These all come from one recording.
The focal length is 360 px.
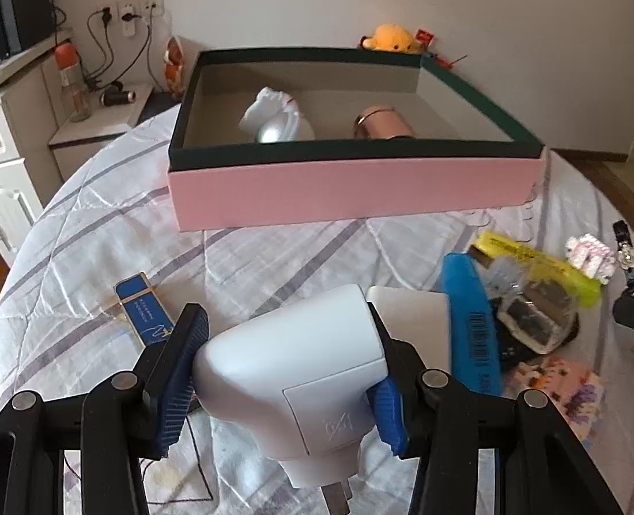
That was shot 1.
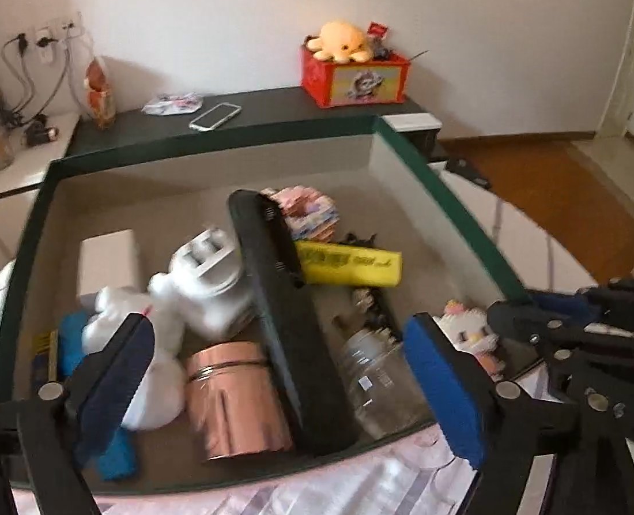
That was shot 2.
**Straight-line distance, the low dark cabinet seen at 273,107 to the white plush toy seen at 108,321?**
Around 1037mm, point to point.

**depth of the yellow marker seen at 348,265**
Looks like 211mm.

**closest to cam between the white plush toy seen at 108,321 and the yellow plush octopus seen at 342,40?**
The white plush toy.

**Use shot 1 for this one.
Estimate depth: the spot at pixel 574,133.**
Depth: 1792mm.

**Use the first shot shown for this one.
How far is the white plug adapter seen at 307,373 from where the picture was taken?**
83mm, roughly.

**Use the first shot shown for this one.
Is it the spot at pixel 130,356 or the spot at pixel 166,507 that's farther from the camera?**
It would be the spot at pixel 130,356.

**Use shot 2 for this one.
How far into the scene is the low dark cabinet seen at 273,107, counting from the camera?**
Roughly 1047mm from the viewpoint.

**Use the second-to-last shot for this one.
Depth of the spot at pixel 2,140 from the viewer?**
It's 611mm away.

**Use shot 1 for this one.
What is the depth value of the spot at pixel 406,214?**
Somewhere near 247mm.

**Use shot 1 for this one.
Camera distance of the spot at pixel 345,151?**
The camera is 202mm from the spot at pixel 345,151.

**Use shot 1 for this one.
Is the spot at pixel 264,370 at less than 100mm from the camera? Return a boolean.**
true

